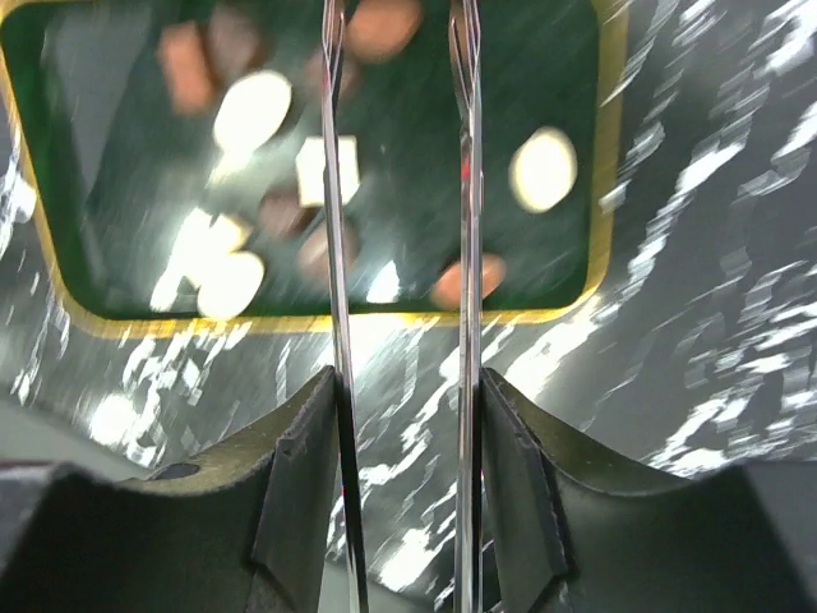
the round cream-white chocolate at (543, 165) approach-axis distance ahead of gripper	15.7 cm.
forward reach from fingertips to the tray at (123, 166)	16.8 cm.
the tray at (123, 166) lateral side relative to the gripper	Left.
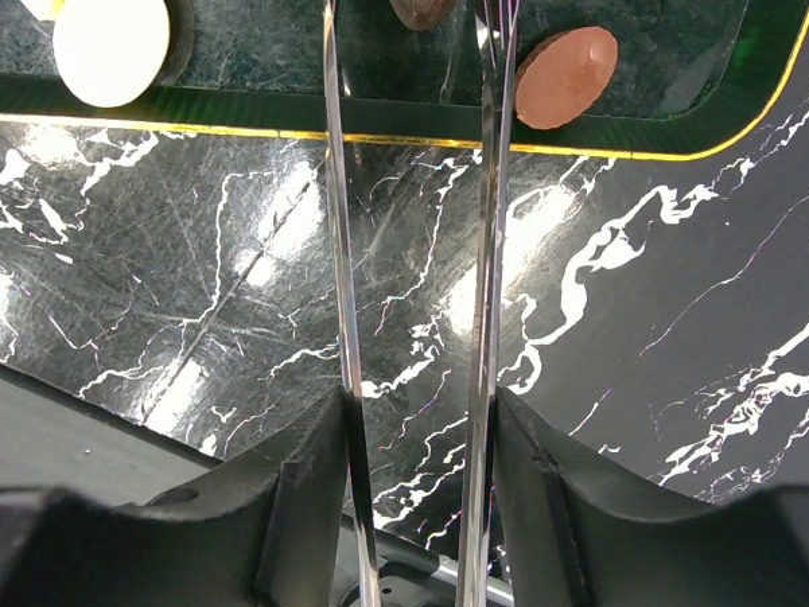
the black gold-rimmed rectangular tray at (706, 67) approach-axis distance ahead of gripper	11.2 cm.
the black gold-rimmed rectangular tray at (706, 67) lateral side relative to the gripper	Right.
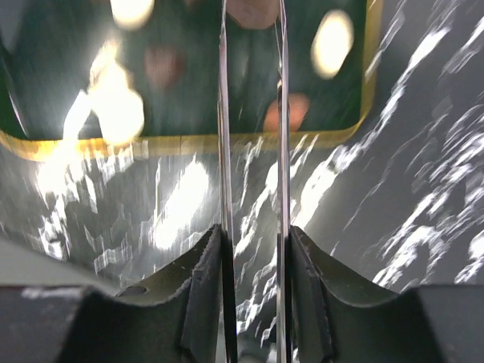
the round cream-white chocolate at (333, 40) approach-axis distance ahead of gripper	19.1 cm.
the round cream-white chocolate at (333, 40) lateral side relative to the gripper	Right.
